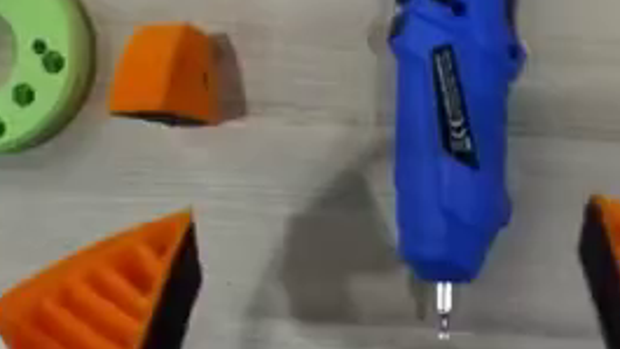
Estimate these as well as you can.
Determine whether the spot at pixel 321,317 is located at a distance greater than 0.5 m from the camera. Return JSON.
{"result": false}
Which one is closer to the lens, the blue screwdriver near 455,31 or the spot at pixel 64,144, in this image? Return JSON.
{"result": "blue screwdriver near 455,31"}
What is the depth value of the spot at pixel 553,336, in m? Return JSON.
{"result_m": 0.376}
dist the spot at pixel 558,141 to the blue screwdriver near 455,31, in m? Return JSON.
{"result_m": 0.077}
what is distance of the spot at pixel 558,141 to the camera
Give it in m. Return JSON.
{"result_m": 0.376}
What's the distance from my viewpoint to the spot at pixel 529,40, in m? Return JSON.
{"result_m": 0.377}
